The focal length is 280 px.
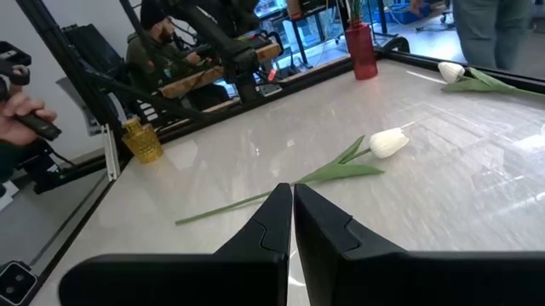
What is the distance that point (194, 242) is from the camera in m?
0.34

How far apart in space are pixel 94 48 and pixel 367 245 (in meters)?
4.20

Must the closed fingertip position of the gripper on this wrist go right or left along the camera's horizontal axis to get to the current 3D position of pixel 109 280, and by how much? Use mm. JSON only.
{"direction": "left", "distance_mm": 30}

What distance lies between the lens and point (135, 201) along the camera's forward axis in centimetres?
50.5

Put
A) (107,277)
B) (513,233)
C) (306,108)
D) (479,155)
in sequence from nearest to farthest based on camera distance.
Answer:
(107,277) < (513,233) < (479,155) < (306,108)

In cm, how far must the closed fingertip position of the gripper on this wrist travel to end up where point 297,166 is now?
31.3

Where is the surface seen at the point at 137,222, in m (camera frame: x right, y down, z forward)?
(-0.216, 0.113, 0.439)

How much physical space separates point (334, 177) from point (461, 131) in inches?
6.91

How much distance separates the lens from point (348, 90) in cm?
62.3

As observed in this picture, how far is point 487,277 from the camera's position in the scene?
35 millimetres

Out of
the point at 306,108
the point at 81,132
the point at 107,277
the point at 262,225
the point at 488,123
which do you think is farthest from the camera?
the point at 81,132

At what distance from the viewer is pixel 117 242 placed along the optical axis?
406mm

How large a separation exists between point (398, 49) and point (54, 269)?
2.719ft

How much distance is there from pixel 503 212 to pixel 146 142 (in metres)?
0.64

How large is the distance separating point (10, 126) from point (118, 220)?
0.23 metres

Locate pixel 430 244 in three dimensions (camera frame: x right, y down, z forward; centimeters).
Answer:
(13.7, 8.1, 23.7)

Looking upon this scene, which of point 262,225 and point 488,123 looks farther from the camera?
point 488,123

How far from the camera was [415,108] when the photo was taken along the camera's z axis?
44.9 centimetres

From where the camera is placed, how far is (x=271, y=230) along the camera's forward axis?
67 millimetres

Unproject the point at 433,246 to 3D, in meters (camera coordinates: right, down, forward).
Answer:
(0.138, 0.081, 0.234)

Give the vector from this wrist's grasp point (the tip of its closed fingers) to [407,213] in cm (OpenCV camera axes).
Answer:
(12.4, 4.4, 16.4)

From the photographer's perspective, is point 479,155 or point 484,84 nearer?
point 479,155

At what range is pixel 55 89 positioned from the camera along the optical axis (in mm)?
3100

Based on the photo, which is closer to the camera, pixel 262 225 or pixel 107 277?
pixel 107 277

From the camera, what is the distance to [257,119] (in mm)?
663

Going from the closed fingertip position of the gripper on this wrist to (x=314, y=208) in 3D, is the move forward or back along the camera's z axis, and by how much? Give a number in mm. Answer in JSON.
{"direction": "back", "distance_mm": 28}

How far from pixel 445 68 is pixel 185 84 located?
149.0 centimetres
